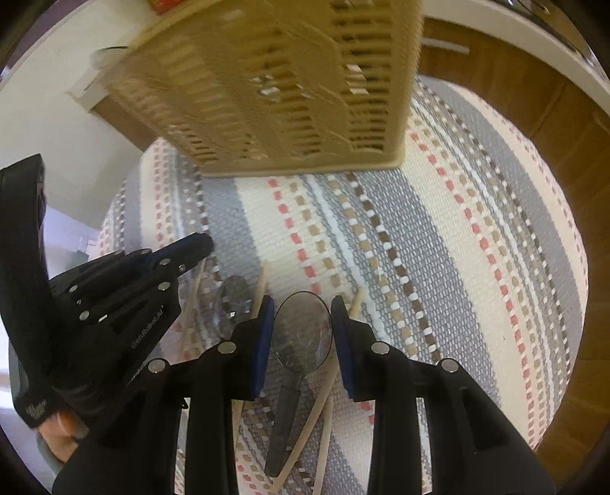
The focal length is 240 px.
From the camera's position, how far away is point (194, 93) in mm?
99

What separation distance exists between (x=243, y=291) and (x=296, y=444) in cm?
12.8

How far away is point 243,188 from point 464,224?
0.18 meters

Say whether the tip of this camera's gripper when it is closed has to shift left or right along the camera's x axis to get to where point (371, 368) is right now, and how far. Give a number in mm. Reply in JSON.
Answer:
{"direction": "right", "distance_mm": 22}

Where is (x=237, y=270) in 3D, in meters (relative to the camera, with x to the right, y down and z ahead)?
(-0.050, 0.017, 0.173)

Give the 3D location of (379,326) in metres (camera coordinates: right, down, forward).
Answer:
(0.049, 0.051, 0.140)

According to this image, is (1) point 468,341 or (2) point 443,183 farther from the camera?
(2) point 443,183

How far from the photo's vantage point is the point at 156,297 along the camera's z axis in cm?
9.8

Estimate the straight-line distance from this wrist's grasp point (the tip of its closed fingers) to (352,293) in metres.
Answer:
0.04

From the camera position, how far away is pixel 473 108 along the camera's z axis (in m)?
0.16

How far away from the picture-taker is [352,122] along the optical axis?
123 mm

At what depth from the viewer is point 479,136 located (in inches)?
5.92

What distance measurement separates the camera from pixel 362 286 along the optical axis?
0.489 ft

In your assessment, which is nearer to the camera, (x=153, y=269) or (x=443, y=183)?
(x=153, y=269)

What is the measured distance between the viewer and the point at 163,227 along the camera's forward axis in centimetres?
20.4

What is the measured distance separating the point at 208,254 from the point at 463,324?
0.19m

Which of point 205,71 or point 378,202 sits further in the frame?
point 378,202

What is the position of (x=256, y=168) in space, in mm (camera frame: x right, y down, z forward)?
(-38, -64, 180)

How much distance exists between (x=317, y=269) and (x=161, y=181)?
20.2cm

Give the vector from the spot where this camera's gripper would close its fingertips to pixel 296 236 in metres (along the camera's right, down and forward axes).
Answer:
(-0.006, -0.045, 0.039)

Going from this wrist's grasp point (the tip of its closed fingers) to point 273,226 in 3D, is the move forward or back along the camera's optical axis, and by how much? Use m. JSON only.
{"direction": "forward", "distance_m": 0.045}

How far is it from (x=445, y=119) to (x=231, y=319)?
250 mm

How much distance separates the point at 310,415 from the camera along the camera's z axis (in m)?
0.13

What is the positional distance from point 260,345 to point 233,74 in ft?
0.41

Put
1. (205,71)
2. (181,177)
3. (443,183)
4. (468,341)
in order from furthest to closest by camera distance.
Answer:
(181,177) → (443,183) → (468,341) → (205,71)

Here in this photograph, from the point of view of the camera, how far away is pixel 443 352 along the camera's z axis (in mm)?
125

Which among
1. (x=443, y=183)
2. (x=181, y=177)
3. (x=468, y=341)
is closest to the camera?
(x=468, y=341)
